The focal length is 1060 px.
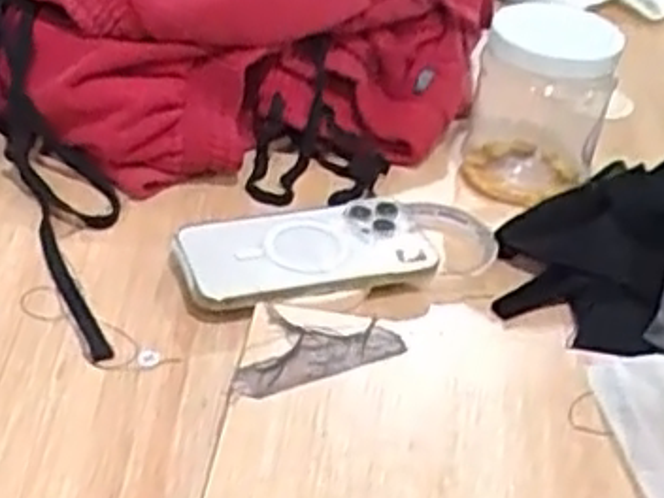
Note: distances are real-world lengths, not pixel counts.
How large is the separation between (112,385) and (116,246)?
135 millimetres

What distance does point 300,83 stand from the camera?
2.553 ft

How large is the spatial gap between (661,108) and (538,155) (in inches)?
8.77

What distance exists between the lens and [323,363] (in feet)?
1.847

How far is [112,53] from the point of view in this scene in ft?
2.414

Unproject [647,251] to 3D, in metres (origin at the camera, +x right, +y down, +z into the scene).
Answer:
(0.201, 0.002, 0.685)

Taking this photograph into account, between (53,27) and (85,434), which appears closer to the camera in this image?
(85,434)

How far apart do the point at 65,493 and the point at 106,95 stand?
12.23 inches

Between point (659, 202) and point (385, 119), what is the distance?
0.703 feet

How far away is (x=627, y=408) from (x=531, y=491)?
7.4 centimetres

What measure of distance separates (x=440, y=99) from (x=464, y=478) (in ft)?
1.229

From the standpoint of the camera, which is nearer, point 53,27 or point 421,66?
point 53,27

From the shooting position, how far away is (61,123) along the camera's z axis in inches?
29.05

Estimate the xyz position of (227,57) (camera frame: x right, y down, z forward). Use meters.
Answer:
(-0.075, -0.136, 0.748)

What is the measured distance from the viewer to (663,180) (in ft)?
2.320

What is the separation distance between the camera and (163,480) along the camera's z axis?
539mm

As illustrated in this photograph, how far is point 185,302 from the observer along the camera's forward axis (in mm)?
647

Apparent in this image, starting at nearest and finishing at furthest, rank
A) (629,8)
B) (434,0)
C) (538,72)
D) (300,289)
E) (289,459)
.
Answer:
(289,459) < (300,289) < (538,72) < (434,0) < (629,8)

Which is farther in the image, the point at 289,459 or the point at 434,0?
the point at 434,0

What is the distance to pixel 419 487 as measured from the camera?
1.641ft

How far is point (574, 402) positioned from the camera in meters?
0.556

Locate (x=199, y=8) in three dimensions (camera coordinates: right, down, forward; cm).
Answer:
(-9.5, -17.1, 75.1)

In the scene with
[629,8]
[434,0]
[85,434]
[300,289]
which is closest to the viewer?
[85,434]
